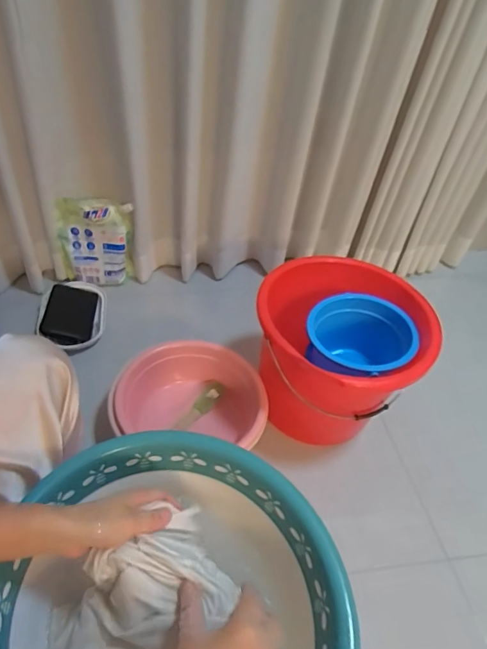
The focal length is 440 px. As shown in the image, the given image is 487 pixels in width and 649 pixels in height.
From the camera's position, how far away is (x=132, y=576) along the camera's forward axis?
0.41 m

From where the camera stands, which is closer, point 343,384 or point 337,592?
point 337,592

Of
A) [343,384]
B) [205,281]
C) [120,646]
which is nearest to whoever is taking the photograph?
[120,646]

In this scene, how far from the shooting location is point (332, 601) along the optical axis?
1.465ft

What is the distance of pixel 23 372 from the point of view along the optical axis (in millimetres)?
475

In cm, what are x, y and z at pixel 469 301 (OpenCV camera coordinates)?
(69.4, -6.7, 150.2)

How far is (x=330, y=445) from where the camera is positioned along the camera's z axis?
3.296 feet

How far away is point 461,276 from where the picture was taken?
151.9 centimetres

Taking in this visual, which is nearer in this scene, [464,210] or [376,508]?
[376,508]

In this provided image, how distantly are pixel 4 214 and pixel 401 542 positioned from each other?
4.009 ft

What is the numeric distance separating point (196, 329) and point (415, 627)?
2.577ft

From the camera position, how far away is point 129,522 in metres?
0.42

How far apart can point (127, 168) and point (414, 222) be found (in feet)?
2.76

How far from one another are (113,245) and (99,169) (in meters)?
0.25

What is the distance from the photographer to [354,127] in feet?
4.09

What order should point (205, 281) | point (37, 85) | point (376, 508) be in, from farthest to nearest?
point (205, 281)
point (37, 85)
point (376, 508)

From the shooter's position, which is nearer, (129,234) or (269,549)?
(269,549)

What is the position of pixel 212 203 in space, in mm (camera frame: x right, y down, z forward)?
(-106, -364, 1357)

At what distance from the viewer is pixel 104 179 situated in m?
1.26

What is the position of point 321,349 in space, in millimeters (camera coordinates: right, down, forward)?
(145, 52, 904)

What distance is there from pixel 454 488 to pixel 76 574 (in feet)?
2.70

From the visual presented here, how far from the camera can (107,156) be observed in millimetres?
1264

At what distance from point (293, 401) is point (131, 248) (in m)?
0.60
